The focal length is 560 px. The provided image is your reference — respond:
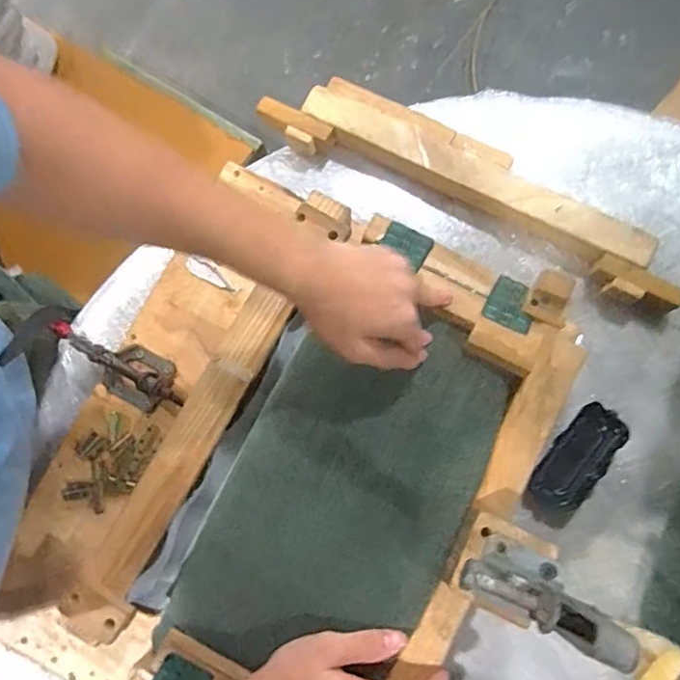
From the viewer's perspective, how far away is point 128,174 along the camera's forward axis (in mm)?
356

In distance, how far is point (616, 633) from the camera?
273mm

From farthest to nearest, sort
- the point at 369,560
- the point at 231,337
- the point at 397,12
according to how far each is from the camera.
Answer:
the point at 397,12, the point at 231,337, the point at 369,560

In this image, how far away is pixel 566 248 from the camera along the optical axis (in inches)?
23.51

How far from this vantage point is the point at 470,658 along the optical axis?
1.783 ft

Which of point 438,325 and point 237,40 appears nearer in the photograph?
point 438,325

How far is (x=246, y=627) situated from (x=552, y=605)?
11.19 inches

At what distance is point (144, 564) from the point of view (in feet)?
1.684

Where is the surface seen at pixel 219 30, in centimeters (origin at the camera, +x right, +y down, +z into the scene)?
(-34.4, -88.3, 158.6)

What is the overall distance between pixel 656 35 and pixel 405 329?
164.2 cm

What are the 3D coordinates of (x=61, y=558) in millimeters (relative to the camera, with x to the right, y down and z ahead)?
(-277, 218, 553)

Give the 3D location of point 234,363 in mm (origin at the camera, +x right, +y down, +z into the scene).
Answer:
(-101, 22, 536)

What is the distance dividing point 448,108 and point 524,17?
1221 millimetres

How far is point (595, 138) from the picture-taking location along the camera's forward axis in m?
0.639

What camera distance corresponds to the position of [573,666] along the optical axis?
1.784 ft

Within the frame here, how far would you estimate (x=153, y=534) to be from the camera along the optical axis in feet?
1.711

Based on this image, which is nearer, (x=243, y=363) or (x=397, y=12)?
(x=243, y=363)

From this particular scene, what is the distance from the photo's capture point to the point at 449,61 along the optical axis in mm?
1541

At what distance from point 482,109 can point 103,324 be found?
0.507 m

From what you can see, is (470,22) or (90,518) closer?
(90,518)

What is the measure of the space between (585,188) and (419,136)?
7.88 inches

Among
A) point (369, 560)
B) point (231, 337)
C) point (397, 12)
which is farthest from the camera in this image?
point (397, 12)

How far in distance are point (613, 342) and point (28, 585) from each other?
65.1 cm
